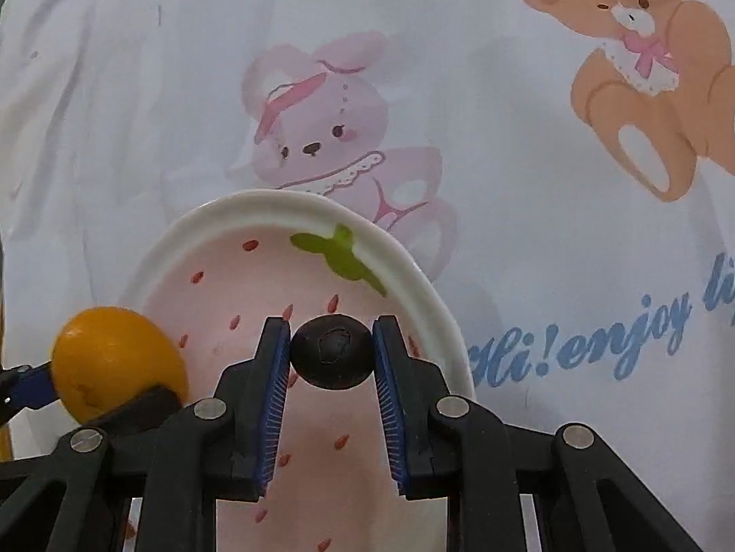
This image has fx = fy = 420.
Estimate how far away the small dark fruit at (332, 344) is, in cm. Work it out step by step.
True size ≈ 2.3 cm
Opposite edges: (332, 313), (332, 390)
Size in pixels = 390 - 313 = 77 px
Depth = focal length × true size / size in pixels = 420 × 2.3 / 77 = 12.5 cm
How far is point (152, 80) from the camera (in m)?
0.269
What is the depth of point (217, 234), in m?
0.198
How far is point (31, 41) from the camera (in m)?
0.325
